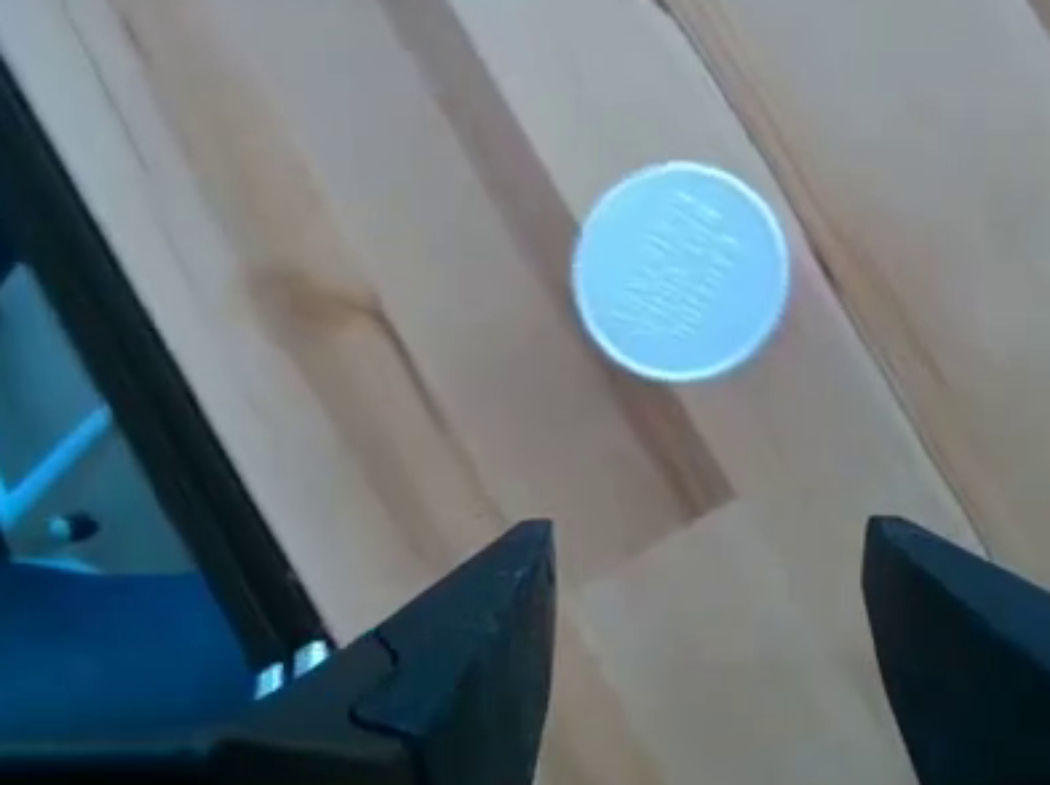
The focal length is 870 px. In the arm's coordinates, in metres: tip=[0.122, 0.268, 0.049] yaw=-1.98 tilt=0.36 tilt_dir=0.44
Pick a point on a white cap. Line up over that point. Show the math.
White cap: pixel (682, 265)
Where the gripper would land: (782, 463)
Gap right in the image ≈ -0.007 m
Gap up in the image ≈ 0.035 m
Image right, in the arm's axes = (cos(yaw), sin(yaw)) = (cos(-1.98), sin(-1.98)) = (-0.398, -0.917)
Image up, in the arm's axes = (-sin(yaw), cos(yaw)) = (0.917, -0.398)
Move = gap right * image right + gap up * image up = -0.007 * (-0.398, -0.917) + 0.035 * (0.917, -0.398) = (0.035, -0.008) m
Goal = tip + move = (0.122, 0.268) + (0.035, -0.008) = (0.157, 0.260) m
Distance to move = sqrt(0.035^2 + (-0.008)^2) = 0.036 m
Already lined up (within 0.02 m)? 0.036 >= 0.02, so no
